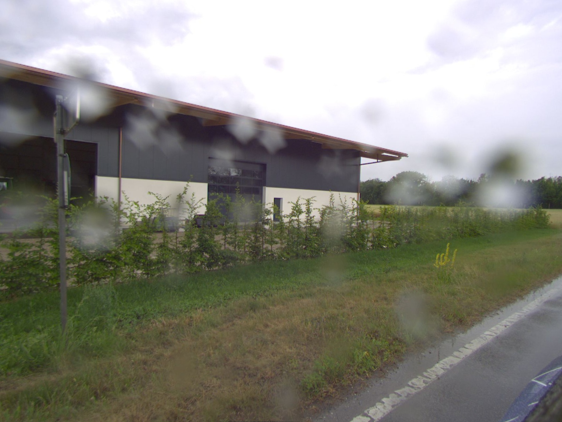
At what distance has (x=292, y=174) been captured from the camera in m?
33.0

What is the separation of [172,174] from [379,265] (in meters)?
18.2

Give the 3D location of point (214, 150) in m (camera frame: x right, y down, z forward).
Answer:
(-5.21, -4.53, 26.90)

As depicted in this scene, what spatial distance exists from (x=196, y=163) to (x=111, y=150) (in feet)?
20.2

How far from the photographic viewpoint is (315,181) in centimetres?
3530

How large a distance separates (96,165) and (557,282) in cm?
2234

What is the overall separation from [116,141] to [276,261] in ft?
56.8

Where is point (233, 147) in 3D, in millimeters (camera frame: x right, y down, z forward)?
(-3896, -4990, 28125)

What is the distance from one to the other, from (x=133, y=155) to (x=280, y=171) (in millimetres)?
13402

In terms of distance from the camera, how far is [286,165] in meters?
32.4

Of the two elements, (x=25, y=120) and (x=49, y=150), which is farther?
(x=49, y=150)

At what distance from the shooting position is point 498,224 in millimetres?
22012

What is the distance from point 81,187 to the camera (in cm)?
3351

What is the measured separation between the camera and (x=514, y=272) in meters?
7.48

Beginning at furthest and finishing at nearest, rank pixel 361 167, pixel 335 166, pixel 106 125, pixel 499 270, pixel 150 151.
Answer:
pixel 361 167, pixel 335 166, pixel 150 151, pixel 106 125, pixel 499 270

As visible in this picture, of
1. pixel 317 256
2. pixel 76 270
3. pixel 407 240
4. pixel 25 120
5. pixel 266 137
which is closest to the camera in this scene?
pixel 76 270

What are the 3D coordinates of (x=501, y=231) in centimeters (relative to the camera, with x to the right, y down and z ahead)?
(1337, 122, 2198)

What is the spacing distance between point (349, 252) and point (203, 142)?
17.9 meters

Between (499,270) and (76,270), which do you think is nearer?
(76,270)

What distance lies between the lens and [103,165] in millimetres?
21350

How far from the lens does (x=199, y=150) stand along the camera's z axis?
26022 millimetres

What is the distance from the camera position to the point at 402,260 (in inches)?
450

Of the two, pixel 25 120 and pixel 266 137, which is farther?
pixel 266 137
